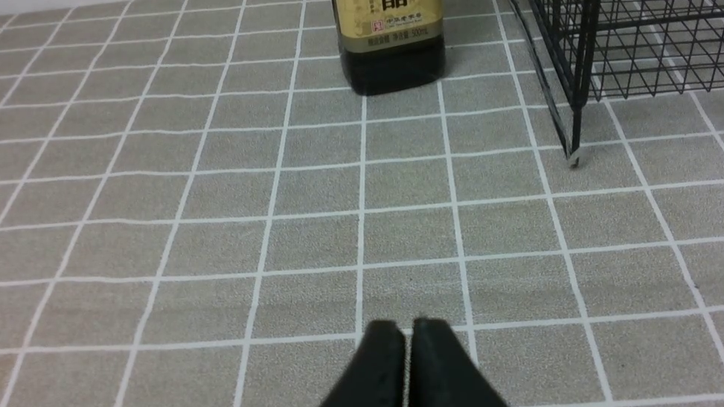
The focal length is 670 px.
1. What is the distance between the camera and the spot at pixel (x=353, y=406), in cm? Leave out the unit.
8.5
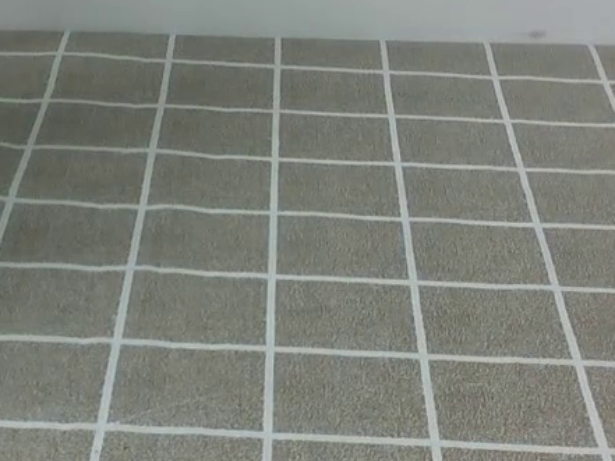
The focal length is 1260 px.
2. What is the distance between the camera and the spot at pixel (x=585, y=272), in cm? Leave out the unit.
44.4
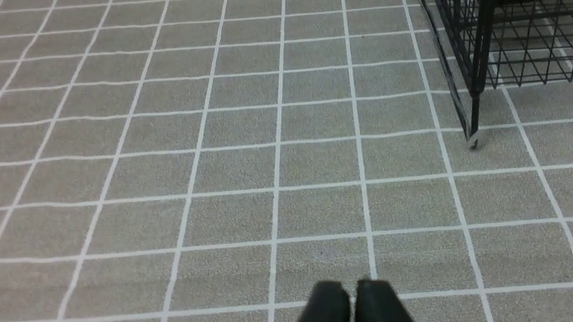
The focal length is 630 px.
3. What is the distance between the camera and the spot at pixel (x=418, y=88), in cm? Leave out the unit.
40.2
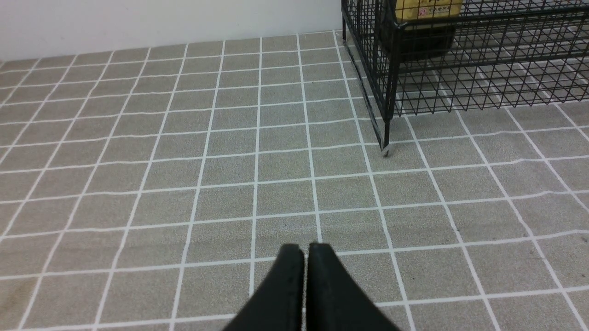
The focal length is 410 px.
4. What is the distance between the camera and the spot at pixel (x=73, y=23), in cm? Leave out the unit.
51.8
